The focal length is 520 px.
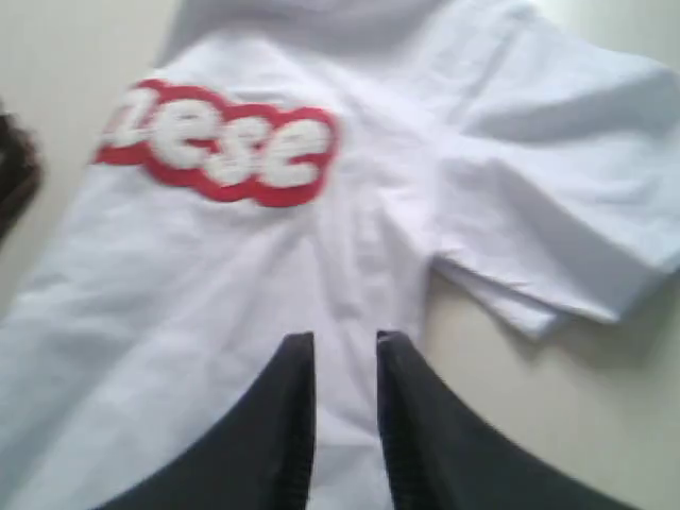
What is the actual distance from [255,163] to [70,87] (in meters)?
0.19

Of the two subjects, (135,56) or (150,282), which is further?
(135,56)

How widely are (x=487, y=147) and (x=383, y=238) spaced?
0.301ft

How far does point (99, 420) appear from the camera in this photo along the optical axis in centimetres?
25.4

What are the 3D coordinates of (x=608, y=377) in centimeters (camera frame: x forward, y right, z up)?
(24.9, 12.7, -6.9)

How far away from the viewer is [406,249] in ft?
0.96

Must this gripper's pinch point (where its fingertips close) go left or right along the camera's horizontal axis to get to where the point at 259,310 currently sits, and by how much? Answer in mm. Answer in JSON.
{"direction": "left", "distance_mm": 44}

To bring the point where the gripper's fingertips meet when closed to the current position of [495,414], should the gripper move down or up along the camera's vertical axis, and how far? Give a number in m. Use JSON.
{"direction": "down", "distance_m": 0.054}

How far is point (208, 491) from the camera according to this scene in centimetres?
6.2

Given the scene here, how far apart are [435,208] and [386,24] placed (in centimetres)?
14.9

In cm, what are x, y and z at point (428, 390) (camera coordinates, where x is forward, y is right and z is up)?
(8.8, 1.5, -2.7)

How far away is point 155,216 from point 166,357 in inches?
3.17

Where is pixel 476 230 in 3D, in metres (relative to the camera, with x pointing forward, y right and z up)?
(0.296, 0.078, 0.001)

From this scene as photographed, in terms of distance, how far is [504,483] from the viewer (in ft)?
0.20

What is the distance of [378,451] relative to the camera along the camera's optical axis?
24.3 centimetres

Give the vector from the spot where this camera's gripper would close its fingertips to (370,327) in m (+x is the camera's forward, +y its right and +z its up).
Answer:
(0.152, 0.015, -0.018)

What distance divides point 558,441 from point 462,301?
7.7cm

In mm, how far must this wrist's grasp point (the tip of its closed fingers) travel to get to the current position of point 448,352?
156

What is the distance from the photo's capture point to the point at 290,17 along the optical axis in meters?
0.37

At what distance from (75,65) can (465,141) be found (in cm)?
30.4

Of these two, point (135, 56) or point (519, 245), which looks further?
point (135, 56)

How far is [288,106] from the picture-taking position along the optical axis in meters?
0.33

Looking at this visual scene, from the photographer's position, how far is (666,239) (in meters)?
0.28

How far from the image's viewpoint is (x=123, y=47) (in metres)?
0.42
